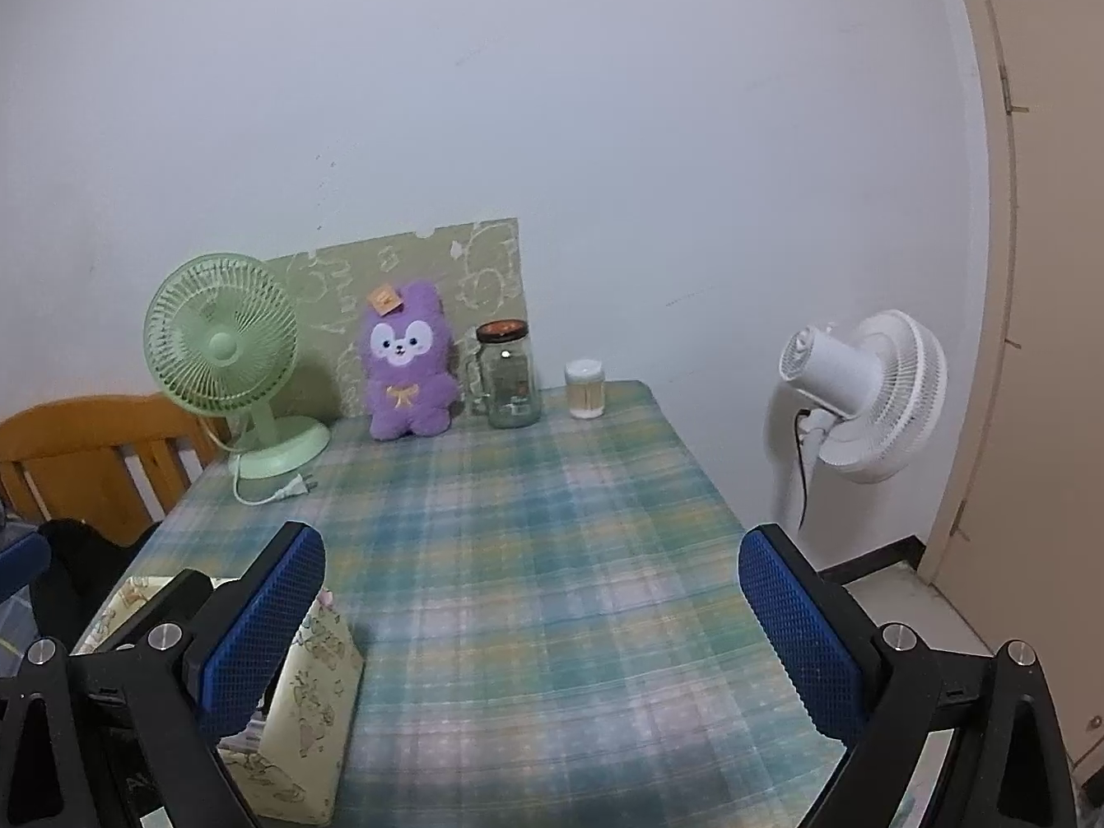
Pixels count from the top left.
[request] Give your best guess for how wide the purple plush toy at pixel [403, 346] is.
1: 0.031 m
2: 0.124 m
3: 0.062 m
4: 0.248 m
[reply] 2
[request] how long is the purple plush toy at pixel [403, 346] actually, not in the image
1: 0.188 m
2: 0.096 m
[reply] 1
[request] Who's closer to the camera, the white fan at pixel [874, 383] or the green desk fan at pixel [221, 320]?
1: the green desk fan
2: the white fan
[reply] 1
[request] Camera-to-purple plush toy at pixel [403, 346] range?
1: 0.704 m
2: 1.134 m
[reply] 1
